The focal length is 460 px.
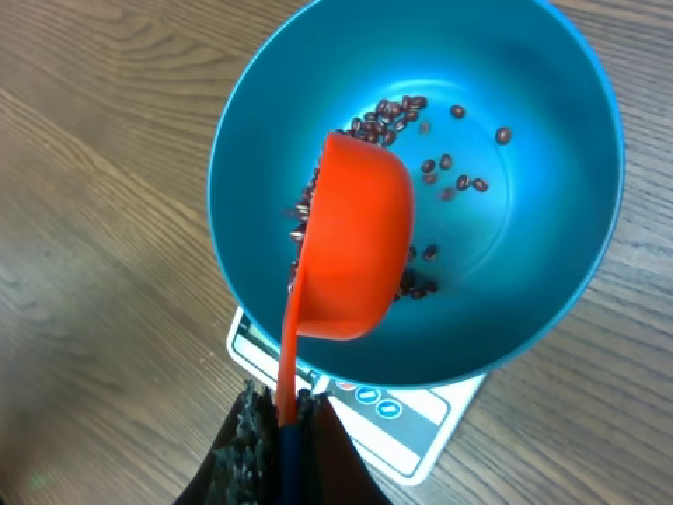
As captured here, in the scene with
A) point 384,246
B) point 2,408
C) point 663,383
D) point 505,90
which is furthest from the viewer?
point 2,408

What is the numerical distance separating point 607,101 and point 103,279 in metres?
0.381

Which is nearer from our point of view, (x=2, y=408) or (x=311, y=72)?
(x=311, y=72)

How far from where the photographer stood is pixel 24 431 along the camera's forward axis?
0.426 meters

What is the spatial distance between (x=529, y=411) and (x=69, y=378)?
38.2 cm

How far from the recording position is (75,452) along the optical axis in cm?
39.6

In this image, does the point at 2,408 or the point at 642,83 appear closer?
the point at 642,83

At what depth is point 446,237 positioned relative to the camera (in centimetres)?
23.6

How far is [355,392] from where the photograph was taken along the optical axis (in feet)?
0.895

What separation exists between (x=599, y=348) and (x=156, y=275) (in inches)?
12.04

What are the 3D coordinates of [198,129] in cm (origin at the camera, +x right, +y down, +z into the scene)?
(-10.8, -9.6, 34.7)

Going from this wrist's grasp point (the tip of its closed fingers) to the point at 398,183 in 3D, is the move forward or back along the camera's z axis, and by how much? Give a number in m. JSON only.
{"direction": "forward", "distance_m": 0.030}

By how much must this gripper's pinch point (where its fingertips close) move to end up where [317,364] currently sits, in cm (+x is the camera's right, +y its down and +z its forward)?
(0.0, 1.3, 9.8)

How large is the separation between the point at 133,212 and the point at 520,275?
30.4 cm

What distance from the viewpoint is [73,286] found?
1.315 ft

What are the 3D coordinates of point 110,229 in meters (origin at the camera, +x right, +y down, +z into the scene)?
(-0.199, -0.020, 0.383)

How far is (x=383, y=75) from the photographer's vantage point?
234mm

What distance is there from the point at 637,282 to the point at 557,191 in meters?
0.078

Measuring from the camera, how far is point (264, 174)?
241 millimetres

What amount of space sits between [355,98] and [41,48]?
37.7 centimetres

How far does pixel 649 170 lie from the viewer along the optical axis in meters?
0.236

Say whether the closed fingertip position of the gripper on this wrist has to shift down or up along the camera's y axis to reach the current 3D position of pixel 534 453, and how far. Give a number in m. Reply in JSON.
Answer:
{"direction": "down", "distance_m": 0.073}

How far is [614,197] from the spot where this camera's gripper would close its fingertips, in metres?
0.122

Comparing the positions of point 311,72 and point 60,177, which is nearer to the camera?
point 311,72

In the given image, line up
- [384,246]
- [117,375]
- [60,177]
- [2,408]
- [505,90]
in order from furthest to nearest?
[2,408] → [60,177] → [117,375] → [505,90] → [384,246]

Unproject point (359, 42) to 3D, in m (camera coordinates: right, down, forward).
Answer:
(0.011, -0.099, 0.215)

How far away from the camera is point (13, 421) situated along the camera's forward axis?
43.4 cm
